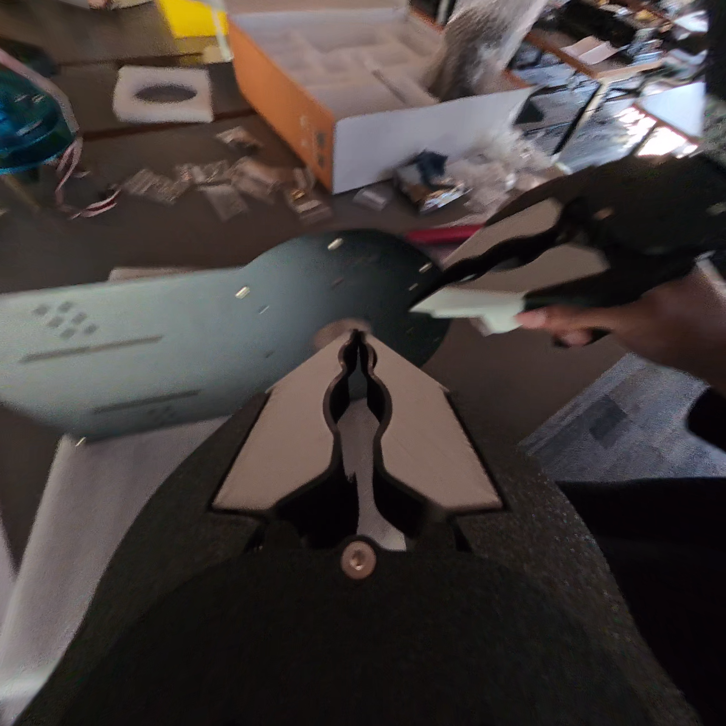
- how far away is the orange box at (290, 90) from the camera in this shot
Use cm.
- 36.4 cm
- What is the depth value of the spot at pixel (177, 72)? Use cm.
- 46.7 cm
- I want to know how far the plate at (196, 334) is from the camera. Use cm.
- 17.3 cm
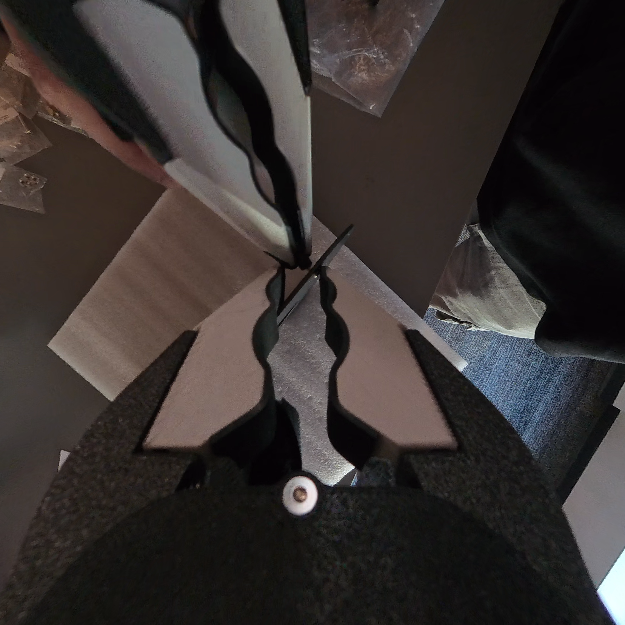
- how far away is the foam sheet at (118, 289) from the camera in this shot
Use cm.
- 29.1 cm
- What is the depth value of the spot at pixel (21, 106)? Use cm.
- 25.9 cm
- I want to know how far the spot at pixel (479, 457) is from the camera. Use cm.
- 6.4 cm
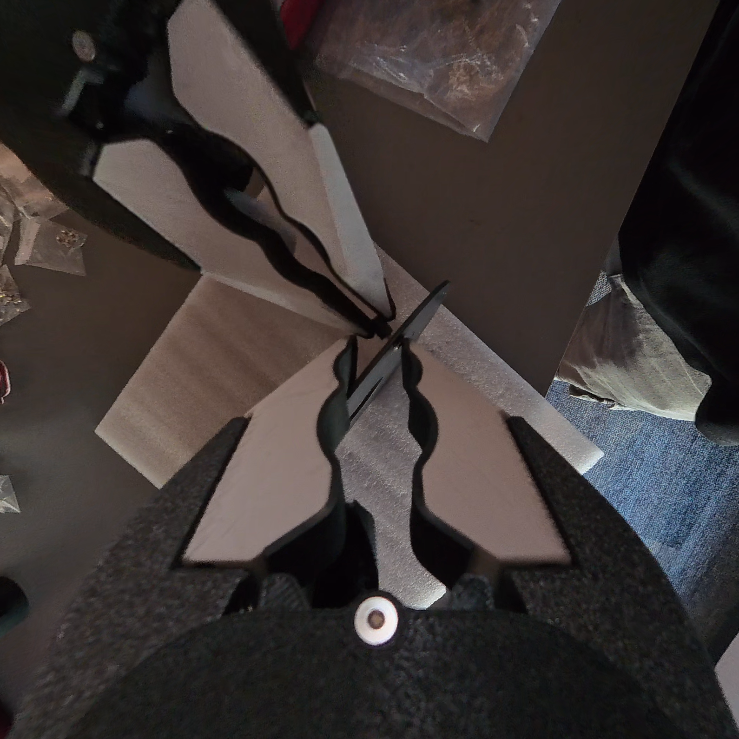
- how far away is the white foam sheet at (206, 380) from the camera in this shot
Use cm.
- 30.9 cm
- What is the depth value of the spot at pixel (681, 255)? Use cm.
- 30.2 cm
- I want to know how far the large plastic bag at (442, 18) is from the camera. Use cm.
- 23.8 cm
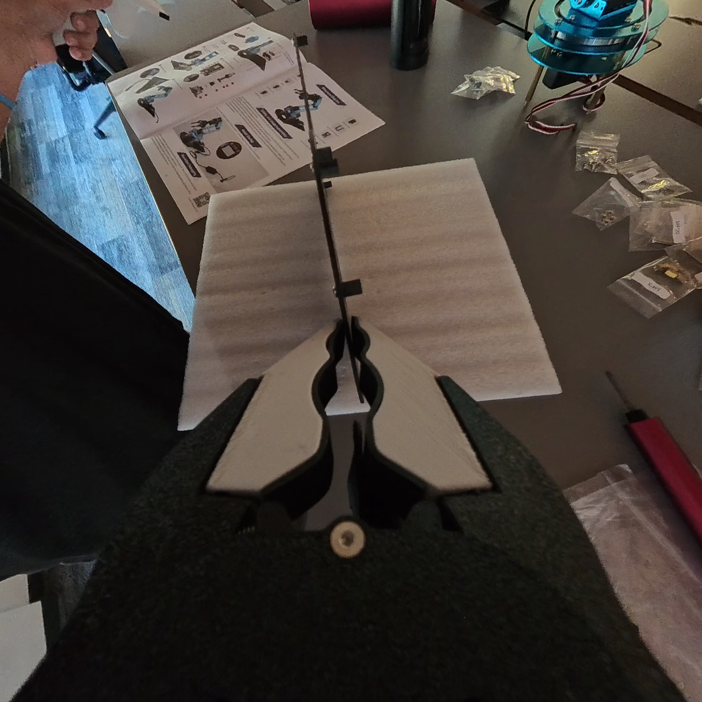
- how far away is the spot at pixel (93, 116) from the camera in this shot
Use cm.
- 258.3 cm
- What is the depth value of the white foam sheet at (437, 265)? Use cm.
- 28.6 cm
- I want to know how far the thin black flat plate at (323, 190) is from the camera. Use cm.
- 15.3 cm
